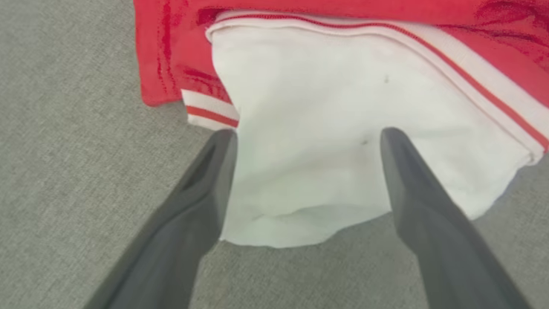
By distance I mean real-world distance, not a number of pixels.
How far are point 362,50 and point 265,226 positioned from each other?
0.302ft

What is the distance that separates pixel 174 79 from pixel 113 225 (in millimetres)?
80

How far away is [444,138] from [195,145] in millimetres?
124

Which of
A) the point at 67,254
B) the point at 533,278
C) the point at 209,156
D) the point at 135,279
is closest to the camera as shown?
the point at 135,279

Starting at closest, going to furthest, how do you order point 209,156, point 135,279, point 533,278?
point 135,279, point 209,156, point 533,278

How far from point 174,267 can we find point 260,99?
0.086 meters

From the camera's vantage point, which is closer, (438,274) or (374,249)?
(438,274)

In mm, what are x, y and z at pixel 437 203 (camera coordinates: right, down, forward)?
(35, 11, 76)

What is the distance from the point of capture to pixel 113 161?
206mm

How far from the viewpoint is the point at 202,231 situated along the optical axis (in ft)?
0.279

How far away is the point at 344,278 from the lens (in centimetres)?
17.8

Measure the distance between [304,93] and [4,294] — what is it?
186 millimetres

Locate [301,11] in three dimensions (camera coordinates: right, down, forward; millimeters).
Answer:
(11, -61, 150)

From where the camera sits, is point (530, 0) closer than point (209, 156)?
No

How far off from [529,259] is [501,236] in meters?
0.018

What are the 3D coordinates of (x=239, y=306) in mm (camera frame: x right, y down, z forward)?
(-16, 71, 183)

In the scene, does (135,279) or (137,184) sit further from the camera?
(137,184)

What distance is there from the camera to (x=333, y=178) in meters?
0.155

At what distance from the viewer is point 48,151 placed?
0.216m

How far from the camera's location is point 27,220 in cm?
21.0

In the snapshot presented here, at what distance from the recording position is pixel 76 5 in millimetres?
236

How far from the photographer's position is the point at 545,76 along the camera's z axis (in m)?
0.135

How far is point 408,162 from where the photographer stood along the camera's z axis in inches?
3.46
